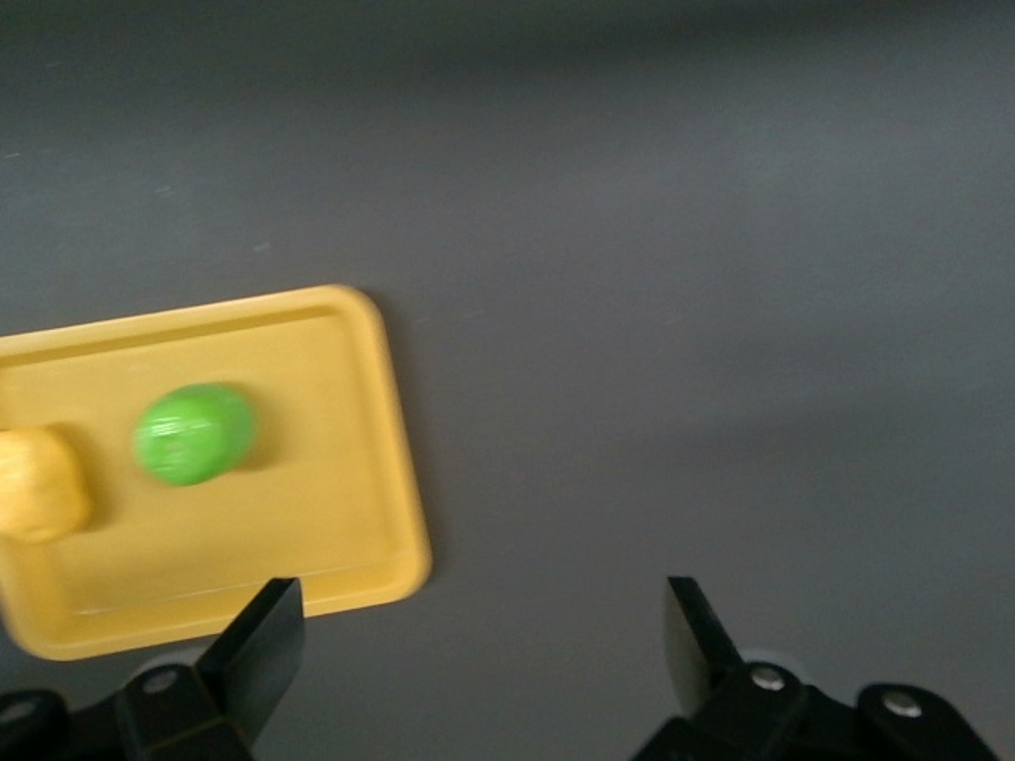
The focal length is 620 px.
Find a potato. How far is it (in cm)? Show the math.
Location: (37, 484)
Edges: (47, 428), (47, 541)
Apparent size = 541 - 428 = 113 px
True size ~ 8.4 cm
Distance from the camera = focal length * true size / apparent size = 620 * 8.4 / 113 = 46.1 cm
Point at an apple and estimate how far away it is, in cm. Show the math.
Location: (194, 433)
Edges: (175, 390), (213, 477)
Apparent size = sqrt((213 - 175)**2 + (477 - 390)**2) = 95 px
True size ~ 7.0 cm
Distance from the camera = focal length * true size / apparent size = 620 * 7.0 / 95 = 45.7 cm
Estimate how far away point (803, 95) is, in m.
0.488
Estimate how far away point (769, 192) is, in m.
0.500
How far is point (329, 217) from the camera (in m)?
0.472
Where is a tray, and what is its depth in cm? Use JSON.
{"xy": [398, 476], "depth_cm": 50.0}
